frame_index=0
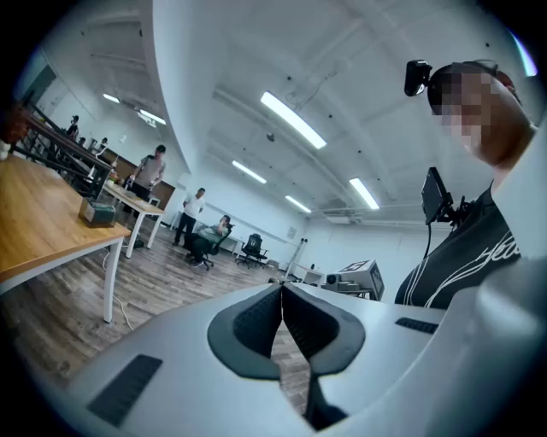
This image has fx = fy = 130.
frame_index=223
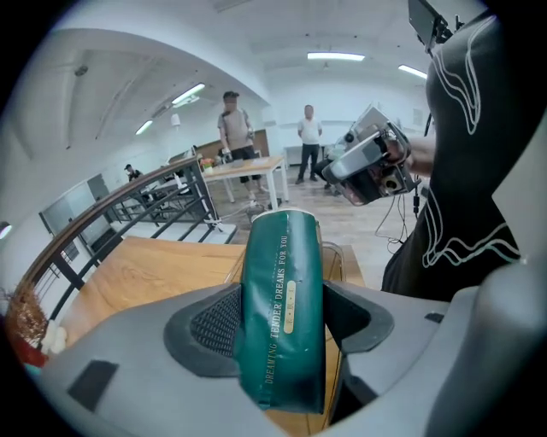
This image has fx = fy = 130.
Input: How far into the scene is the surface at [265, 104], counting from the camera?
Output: 3.3 meters
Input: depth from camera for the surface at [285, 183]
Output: 2.2 meters
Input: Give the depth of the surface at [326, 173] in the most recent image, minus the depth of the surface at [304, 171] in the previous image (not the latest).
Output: -3.9 meters
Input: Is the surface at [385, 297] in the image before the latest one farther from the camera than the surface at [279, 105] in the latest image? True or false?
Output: false
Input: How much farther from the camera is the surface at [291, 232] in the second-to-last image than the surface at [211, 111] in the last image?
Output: 2.8 meters
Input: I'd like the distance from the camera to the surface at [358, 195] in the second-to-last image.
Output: 4.0 meters
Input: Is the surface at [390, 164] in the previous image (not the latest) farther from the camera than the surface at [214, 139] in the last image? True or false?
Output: false
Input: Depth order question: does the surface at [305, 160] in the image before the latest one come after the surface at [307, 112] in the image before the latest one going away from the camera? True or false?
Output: true
